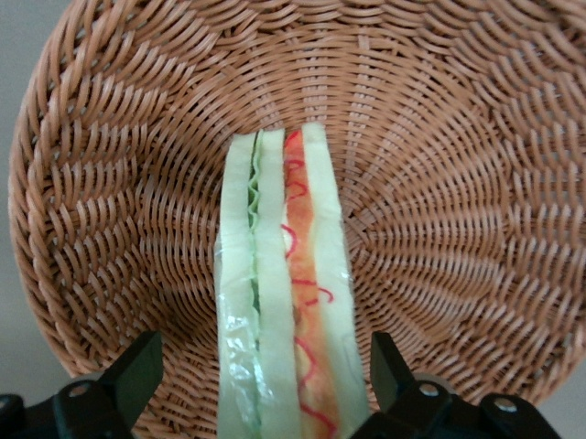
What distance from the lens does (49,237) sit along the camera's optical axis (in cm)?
16.2

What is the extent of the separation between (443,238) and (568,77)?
3.77 inches

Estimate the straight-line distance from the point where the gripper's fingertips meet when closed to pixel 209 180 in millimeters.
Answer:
90

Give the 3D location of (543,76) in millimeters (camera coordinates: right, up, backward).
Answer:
(114, 68, -163)

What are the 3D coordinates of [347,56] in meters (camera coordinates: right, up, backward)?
(0.027, 0.086, -0.180)

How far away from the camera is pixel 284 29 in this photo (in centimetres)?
17.6

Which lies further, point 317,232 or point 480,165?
point 480,165

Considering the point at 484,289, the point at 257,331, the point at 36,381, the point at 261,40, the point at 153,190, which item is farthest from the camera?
the point at 36,381

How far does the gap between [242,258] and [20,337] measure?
201mm

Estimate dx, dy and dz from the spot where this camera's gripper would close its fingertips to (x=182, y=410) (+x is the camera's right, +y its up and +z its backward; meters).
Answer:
(-0.053, -0.056, -0.041)

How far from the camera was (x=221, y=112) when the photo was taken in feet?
0.605

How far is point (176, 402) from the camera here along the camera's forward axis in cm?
20.6

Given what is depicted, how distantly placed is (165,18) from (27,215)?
103mm

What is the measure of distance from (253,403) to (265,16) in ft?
0.538

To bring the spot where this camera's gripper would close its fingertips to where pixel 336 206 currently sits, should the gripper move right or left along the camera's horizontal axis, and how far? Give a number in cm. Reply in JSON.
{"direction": "right", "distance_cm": 2.9}

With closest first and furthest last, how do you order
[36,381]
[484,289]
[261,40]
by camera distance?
1. [261,40]
2. [484,289]
3. [36,381]

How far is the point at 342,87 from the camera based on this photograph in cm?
18.5

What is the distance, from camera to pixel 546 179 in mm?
189

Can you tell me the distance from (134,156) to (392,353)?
0.158 meters

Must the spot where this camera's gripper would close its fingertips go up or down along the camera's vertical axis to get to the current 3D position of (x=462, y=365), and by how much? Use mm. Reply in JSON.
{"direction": "down", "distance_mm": 36}

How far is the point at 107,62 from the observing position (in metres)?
0.145

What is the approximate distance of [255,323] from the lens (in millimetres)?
123

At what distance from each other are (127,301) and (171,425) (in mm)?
75

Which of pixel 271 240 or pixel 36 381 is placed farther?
pixel 36 381

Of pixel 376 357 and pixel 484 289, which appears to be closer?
pixel 376 357

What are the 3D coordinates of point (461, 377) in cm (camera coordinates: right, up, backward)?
(10.3, -9.5, -21.9)

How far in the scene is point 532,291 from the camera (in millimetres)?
202
